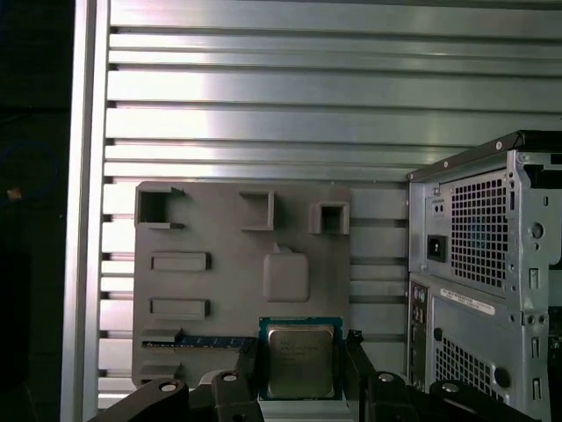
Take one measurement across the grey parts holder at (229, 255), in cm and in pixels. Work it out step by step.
Real size ≈ 21.7 cm
Edge pixels: (134, 283), (347, 285)
Size in pixels = √((347 − 134)² + (285 − 283)²) = 213 px
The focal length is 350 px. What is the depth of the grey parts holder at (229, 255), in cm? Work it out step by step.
Depth = focal length × real size / size in pixels = 350 × 21.7 / 213 = 35.7 cm
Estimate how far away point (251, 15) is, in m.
0.37
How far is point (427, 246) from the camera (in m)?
0.34
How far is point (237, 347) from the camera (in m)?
0.33
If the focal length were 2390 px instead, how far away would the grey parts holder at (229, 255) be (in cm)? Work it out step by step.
Depth = focal length × real size / size in pixels = 2390 × 21.7 / 213 = 243.5 cm
